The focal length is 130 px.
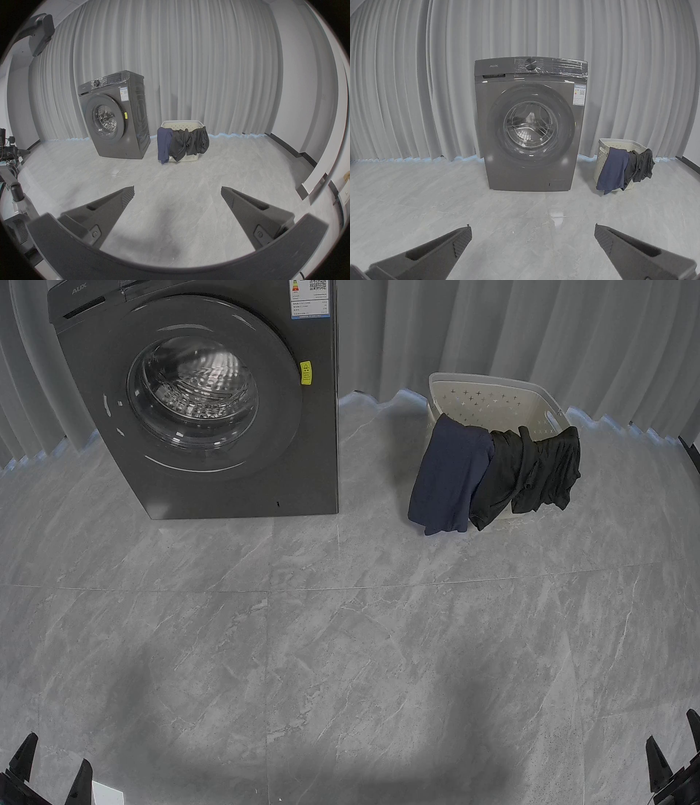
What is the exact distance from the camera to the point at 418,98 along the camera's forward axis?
45.24 inches

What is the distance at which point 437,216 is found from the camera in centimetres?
66.0

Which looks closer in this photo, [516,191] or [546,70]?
[546,70]

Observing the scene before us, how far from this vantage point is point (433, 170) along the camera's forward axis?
118.1 centimetres

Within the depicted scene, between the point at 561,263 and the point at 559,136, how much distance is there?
2.096 ft

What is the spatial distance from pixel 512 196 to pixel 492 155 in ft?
1.050

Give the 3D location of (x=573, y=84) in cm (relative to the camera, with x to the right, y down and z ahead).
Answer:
(24.7, -29.4, 65.2)

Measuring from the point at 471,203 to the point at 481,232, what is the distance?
25.3cm

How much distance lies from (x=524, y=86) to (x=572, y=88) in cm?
25.4

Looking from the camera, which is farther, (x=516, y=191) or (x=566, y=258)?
(x=516, y=191)

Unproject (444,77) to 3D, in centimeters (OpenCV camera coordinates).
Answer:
(-79.7, -64.0, 116.5)

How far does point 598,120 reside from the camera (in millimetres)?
1222

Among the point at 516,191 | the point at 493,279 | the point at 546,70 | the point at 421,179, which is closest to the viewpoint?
the point at 493,279

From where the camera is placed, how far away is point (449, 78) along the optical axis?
1.136 meters

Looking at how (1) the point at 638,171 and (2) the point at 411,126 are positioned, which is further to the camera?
(2) the point at 411,126

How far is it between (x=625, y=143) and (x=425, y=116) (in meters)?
1.962

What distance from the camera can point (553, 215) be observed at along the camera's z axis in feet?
2.268

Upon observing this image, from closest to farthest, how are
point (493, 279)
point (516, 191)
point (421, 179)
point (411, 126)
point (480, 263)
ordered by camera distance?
point (493, 279)
point (480, 263)
point (516, 191)
point (421, 179)
point (411, 126)

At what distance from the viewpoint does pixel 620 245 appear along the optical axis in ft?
0.173

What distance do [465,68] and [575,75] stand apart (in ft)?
3.277

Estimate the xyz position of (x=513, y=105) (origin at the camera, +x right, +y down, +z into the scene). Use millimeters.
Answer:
(-58, -186, 713)

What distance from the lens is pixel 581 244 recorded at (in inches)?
19.43

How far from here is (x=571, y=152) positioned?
0.777 m
